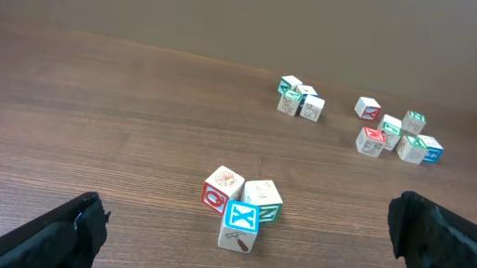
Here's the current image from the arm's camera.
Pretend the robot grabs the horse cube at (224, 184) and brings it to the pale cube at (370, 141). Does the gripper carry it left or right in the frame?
right
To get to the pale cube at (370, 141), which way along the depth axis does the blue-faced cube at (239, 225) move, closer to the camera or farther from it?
farther
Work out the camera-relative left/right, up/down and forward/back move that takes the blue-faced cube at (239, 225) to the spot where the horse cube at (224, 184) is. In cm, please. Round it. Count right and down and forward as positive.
[-2, -3, +3]
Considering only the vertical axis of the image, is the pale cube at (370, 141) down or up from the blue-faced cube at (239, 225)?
up
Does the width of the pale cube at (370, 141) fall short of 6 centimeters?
yep
